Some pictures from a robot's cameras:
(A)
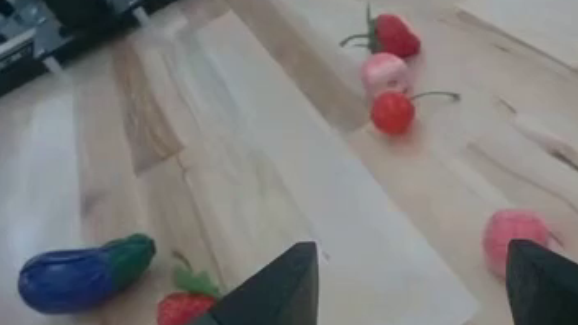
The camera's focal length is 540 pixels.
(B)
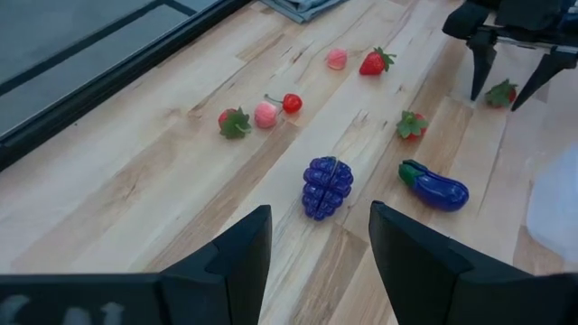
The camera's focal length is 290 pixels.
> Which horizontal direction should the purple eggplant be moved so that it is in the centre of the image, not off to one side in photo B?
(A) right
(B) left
B
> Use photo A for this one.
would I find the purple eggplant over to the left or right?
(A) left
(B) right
A
